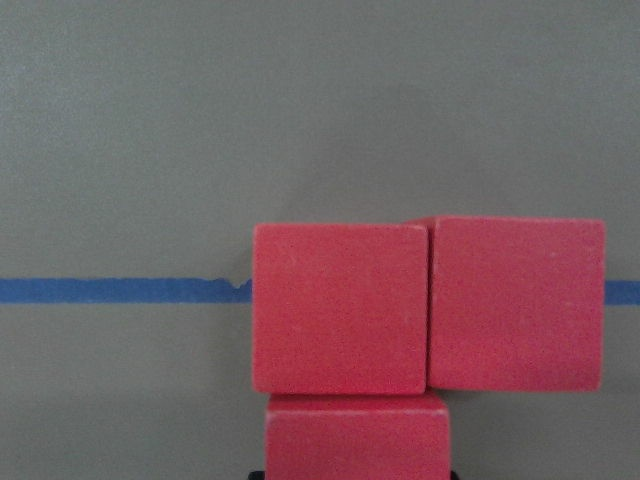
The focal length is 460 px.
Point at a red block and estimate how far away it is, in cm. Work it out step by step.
Position in the image: (321, 437)
Edge pixels: (266, 436), (448, 436)
Size in pixels = 448 - 266 = 182 px
Real size ≈ 5.1 cm
Distance = focal length * real size / size in pixels = 460 * 5.1 / 182 = 12.9 cm
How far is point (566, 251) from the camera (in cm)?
13.7
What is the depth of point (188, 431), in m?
0.185
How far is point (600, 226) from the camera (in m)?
0.137
